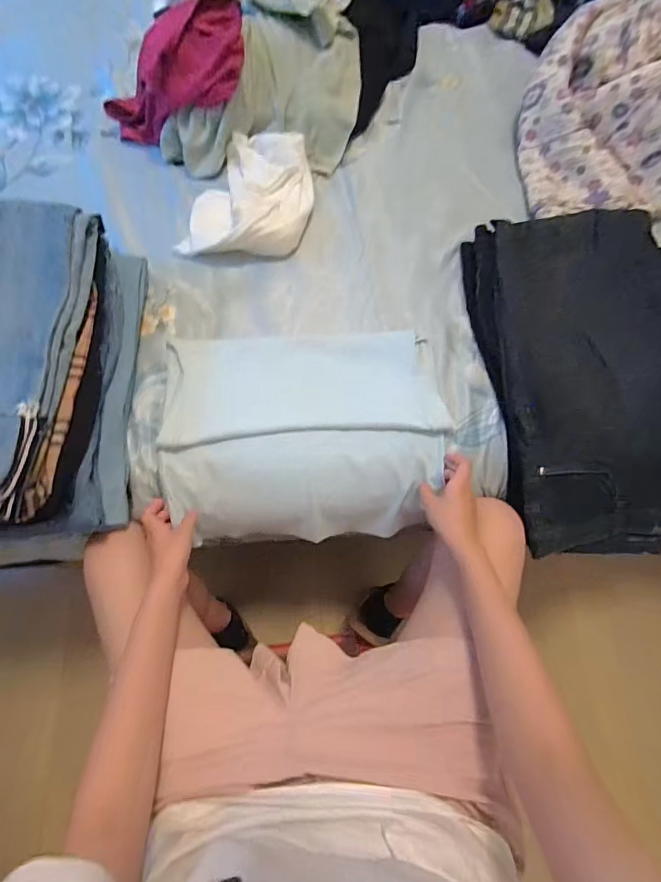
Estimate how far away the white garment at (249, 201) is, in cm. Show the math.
Endpoints: (192, 204), (314, 204)
Real size ≈ 22.0 cm
Size in pixels = 314 - 192 = 122 px
Focal length ≈ 420 px
Depth = focal length × real size / size in pixels = 420 × 22.0 / 122 = 75.7 cm
